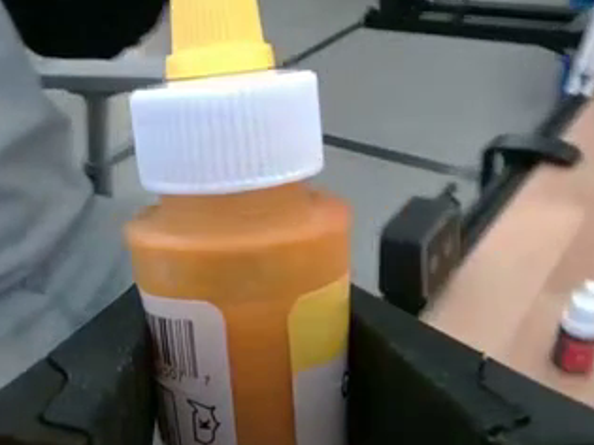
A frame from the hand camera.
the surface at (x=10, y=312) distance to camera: 0.7 meters
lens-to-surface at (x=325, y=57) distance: 3.1 meters
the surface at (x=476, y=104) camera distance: 2.5 meters
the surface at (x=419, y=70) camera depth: 2.9 meters
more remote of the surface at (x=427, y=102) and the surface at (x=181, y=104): The surface at (x=427, y=102)
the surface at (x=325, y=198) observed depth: 0.1 meters
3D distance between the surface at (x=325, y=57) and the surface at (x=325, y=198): 3.1 meters
